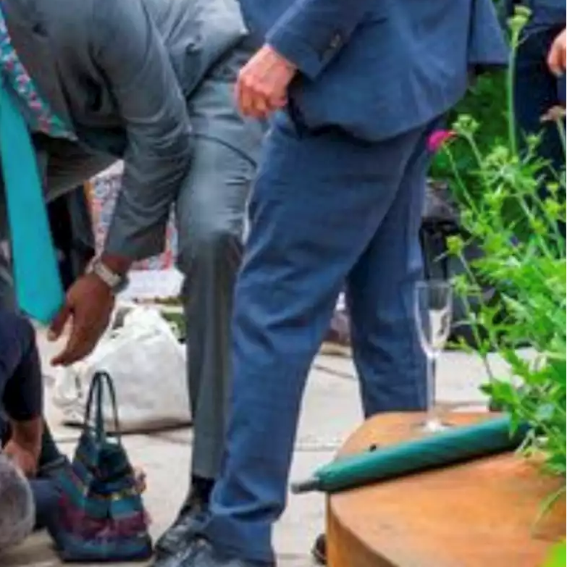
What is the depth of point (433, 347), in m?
6.453
